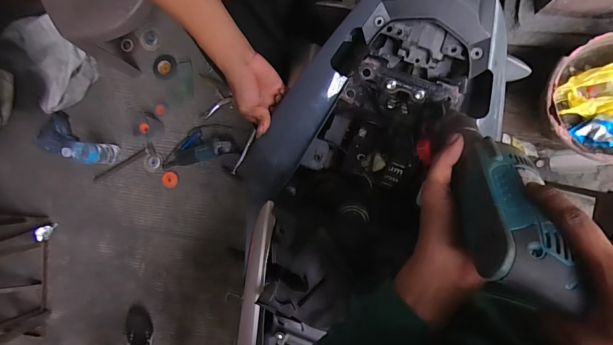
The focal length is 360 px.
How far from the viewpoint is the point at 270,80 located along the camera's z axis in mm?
566

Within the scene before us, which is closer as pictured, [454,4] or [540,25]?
[454,4]

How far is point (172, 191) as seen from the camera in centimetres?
147.9

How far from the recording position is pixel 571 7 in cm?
103.2

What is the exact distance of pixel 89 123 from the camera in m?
1.51

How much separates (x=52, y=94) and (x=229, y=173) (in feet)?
2.63

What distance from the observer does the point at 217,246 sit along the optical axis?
4.896 feet

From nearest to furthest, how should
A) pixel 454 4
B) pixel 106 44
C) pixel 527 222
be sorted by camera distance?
pixel 527 222 < pixel 454 4 < pixel 106 44

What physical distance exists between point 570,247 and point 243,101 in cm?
42.1

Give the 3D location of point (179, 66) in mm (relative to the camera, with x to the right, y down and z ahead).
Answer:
(-514, -427, 1456)

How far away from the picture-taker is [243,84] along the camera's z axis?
526mm

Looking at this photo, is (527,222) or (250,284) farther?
(250,284)

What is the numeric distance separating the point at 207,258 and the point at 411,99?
1.21 meters

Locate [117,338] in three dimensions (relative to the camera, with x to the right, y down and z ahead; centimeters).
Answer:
(-78.7, 69.2, 150.4)

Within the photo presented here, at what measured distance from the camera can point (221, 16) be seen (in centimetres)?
49.9

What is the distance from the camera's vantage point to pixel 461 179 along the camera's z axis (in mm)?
349

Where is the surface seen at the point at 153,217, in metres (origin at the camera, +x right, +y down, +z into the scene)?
(-0.650, 0.190, 1.529)

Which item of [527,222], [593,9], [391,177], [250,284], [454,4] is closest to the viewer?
[527,222]

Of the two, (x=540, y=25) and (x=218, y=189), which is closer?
(x=540, y=25)

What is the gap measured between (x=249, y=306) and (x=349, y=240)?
290 millimetres

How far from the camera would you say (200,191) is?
1474mm

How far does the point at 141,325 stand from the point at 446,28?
1.50 metres
